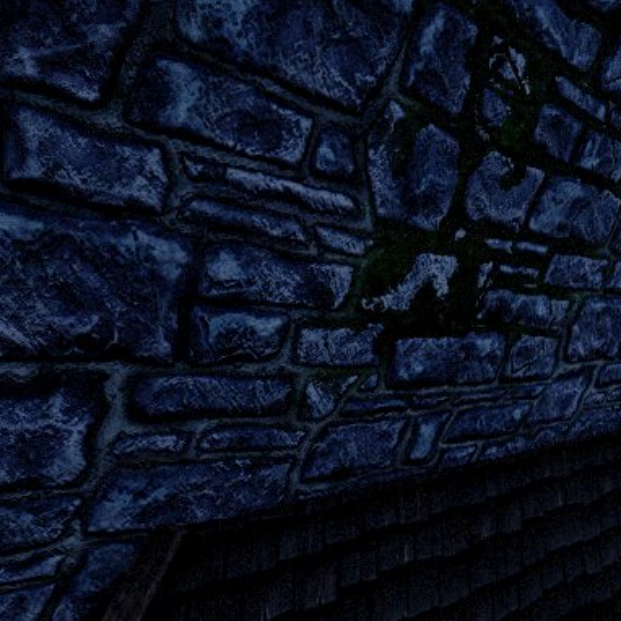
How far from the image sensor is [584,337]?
370cm

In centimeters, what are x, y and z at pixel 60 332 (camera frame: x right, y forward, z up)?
(-86, 202, -6)

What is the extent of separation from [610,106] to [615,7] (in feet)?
1.78

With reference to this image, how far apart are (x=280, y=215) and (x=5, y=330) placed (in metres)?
1.01

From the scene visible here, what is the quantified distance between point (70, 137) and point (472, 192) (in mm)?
1776

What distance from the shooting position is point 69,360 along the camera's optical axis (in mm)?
2088

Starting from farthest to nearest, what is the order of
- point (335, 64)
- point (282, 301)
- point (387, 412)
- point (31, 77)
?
point (387, 412) → point (282, 301) → point (335, 64) → point (31, 77)

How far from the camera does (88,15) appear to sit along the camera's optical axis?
153cm

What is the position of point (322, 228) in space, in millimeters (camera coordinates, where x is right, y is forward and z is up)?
(60, 2251, 366)

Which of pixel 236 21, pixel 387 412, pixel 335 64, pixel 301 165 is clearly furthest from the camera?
pixel 387 412

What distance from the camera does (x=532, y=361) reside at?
11.6 feet

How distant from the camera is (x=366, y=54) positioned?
192 cm

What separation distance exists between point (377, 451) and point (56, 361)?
185 cm

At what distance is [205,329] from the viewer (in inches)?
89.2

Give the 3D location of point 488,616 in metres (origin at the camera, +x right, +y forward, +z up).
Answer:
(1.24, 3.77, -2.05)

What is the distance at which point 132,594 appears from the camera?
263 cm

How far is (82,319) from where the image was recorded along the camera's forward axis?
203 centimetres

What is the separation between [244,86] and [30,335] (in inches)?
44.7

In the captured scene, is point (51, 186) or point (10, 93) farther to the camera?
point (51, 186)

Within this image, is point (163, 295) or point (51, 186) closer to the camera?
point (51, 186)

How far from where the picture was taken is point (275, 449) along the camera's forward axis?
2.81 m

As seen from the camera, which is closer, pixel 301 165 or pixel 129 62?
pixel 129 62

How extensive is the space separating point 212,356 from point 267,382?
0.33 metres
